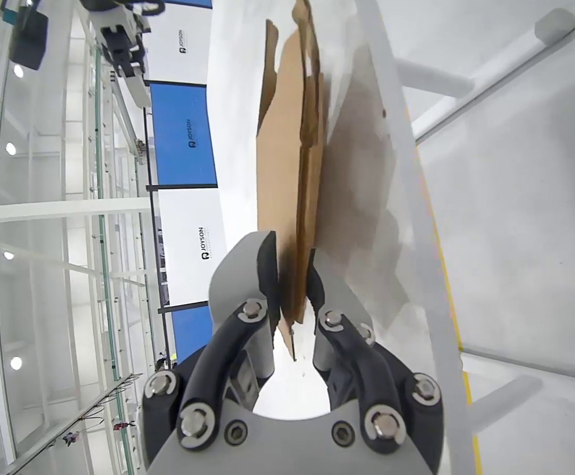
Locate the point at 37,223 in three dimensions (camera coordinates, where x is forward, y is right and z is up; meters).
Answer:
(4.706, -4.873, 0.287)

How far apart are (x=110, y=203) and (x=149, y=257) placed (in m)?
3.883

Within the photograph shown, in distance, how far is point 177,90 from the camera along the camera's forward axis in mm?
3304

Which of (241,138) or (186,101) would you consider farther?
(186,101)

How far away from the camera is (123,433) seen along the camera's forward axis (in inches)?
172.28

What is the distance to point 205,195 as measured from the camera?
3.133m

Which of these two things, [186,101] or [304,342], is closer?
[304,342]

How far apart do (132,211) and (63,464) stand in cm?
487.0

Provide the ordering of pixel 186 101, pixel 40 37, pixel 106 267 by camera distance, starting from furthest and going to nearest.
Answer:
pixel 106 267, pixel 186 101, pixel 40 37

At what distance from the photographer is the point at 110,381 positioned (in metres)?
5.016

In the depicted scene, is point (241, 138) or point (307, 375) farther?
point (241, 138)

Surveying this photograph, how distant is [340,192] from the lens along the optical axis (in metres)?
0.160

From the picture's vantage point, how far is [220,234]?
3053 mm

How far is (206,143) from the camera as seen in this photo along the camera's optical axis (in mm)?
3313

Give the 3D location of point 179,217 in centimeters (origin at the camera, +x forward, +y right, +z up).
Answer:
(295.9, -125.6, 23.2)

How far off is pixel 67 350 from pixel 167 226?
4.069m

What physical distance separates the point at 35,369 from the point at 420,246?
651.0 centimetres

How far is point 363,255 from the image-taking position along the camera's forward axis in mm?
143

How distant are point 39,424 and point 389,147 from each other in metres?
6.735

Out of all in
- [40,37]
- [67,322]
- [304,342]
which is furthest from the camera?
[67,322]

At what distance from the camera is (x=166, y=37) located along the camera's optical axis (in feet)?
11.052

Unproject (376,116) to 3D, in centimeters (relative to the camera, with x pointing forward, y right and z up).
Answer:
(12.5, 4.3, 5.9)

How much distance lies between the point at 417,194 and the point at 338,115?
7.4cm
